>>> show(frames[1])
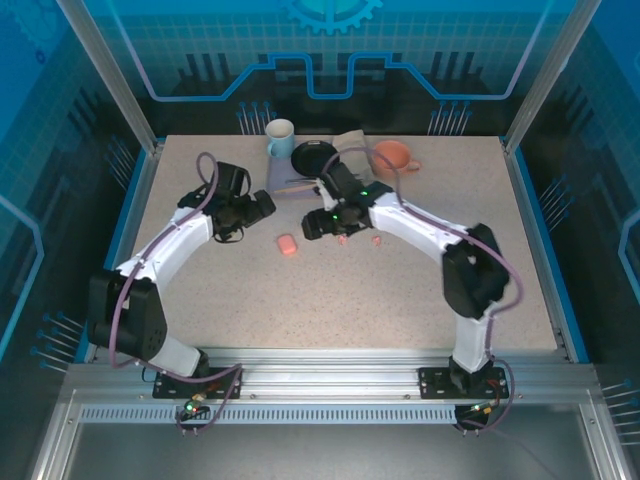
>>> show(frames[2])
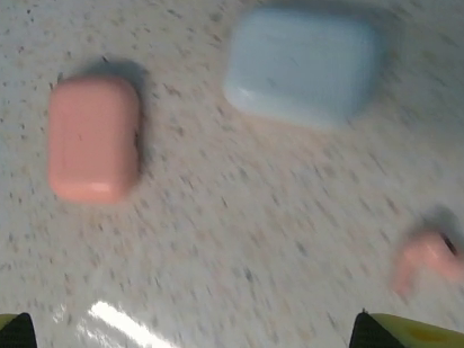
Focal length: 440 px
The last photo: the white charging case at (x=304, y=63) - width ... 5.7 centimetres
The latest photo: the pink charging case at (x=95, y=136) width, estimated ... 4.4 centimetres
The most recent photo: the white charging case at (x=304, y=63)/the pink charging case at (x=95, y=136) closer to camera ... The white charging case
